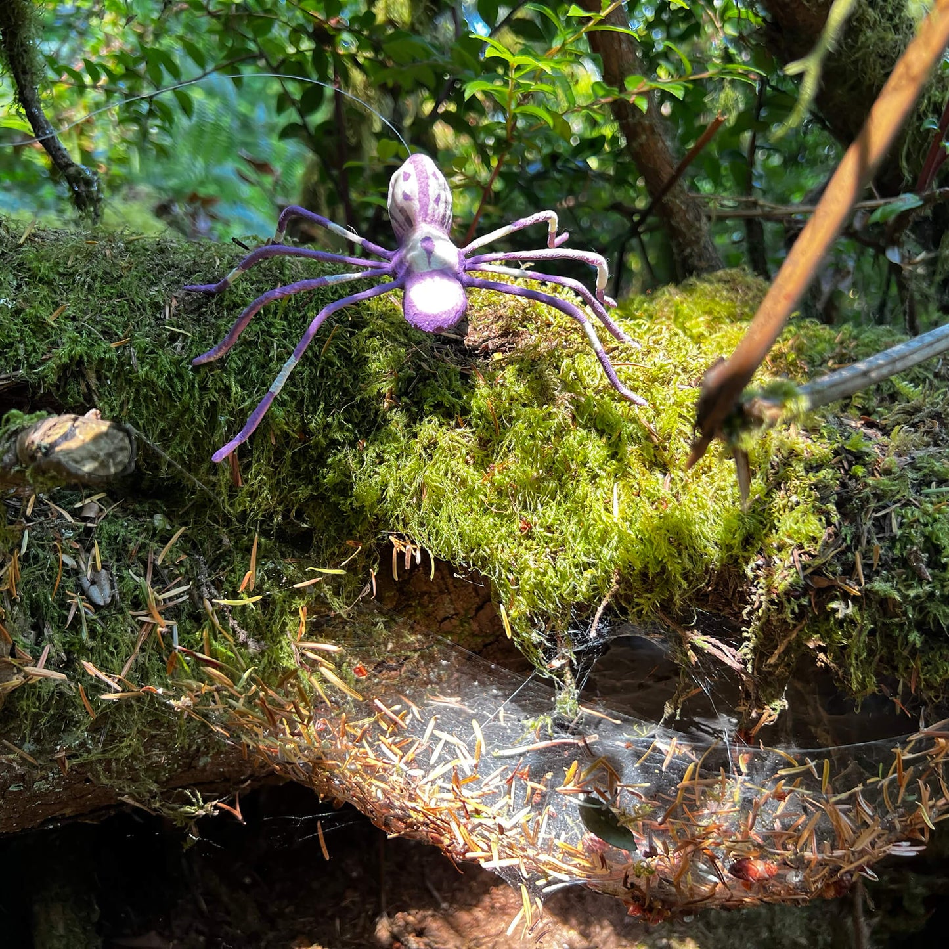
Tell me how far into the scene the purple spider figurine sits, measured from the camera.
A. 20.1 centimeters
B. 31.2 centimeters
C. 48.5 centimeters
B
